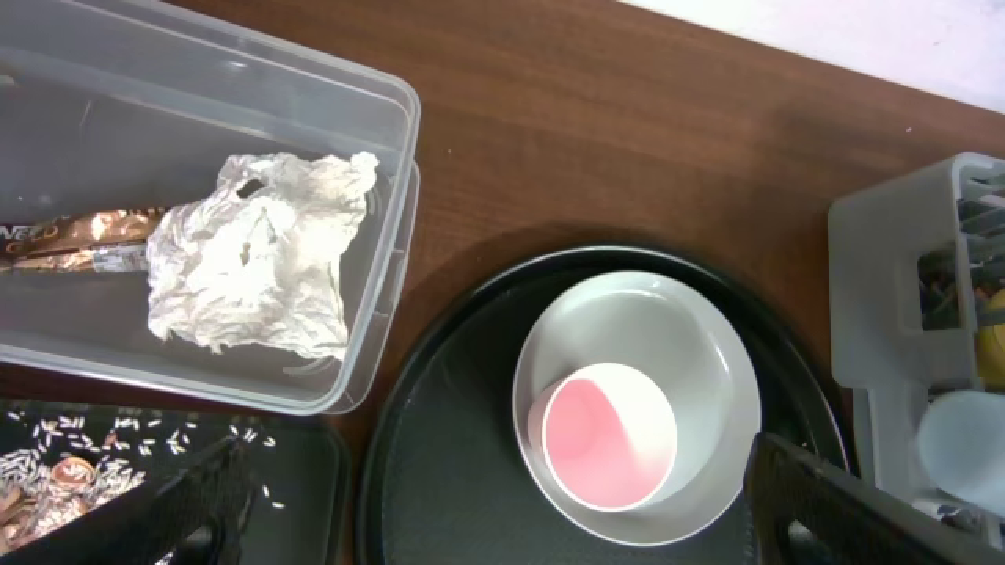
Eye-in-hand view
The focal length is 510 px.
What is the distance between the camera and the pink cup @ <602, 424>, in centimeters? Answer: 28.6 cm
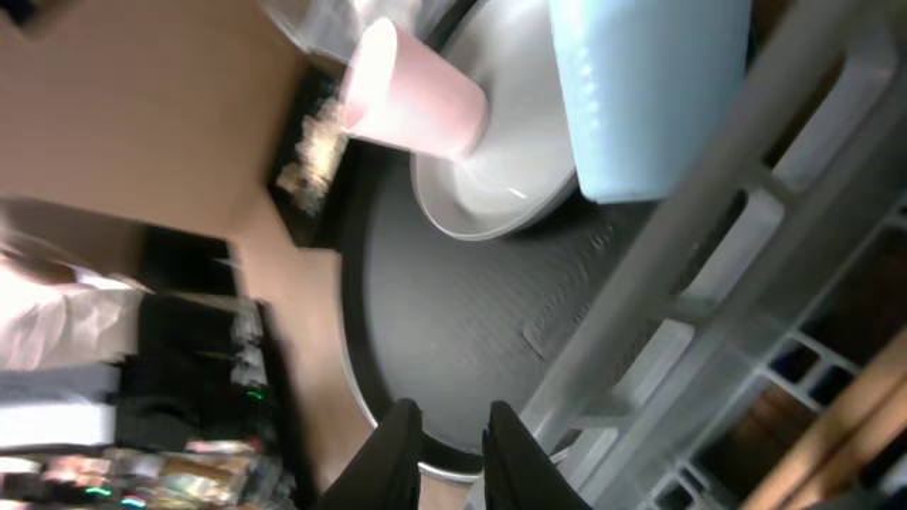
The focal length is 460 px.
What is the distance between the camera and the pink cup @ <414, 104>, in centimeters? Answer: 28.5 cm
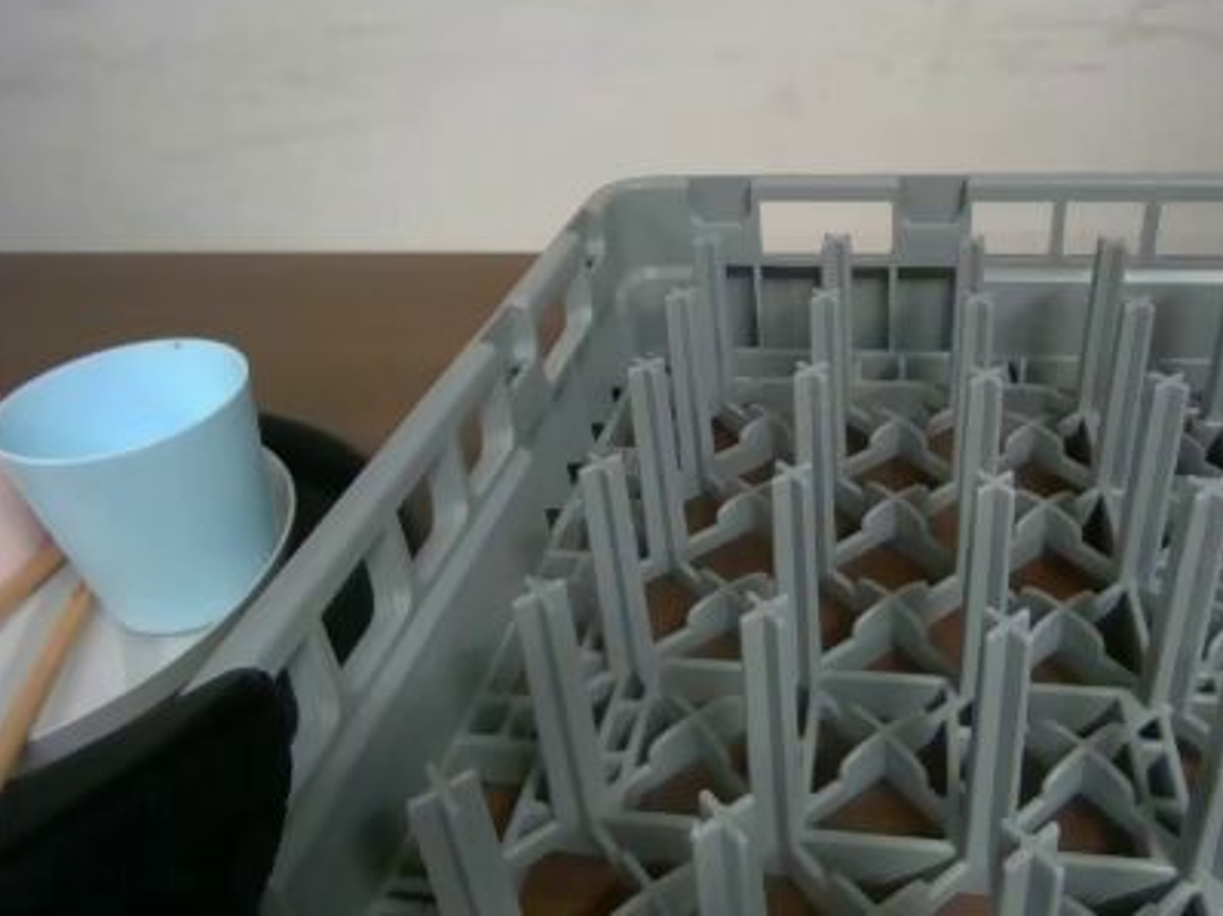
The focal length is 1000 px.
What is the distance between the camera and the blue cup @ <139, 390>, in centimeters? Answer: 35.1 cm
